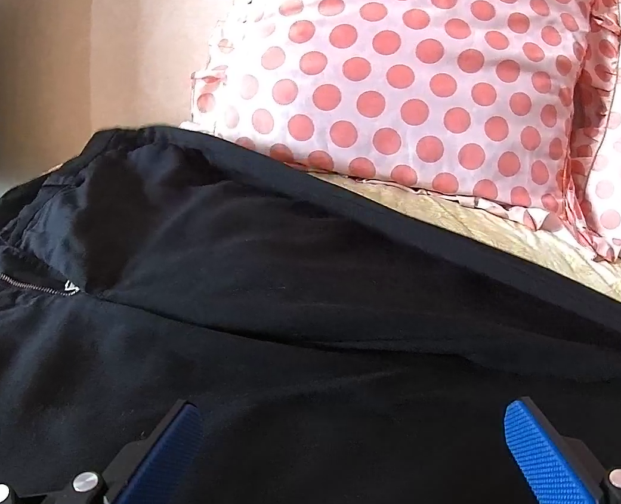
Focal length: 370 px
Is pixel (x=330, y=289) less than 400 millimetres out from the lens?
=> Yes
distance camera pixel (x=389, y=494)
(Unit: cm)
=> 11.5 centimetres
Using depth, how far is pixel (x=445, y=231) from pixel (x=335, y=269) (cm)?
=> 8.5 centimetres
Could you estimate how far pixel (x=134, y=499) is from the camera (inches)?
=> 2.4 inches
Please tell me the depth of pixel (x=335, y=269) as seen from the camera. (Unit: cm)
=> 20.8 centimetres
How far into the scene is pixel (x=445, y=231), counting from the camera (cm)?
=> 23.6 centimetres
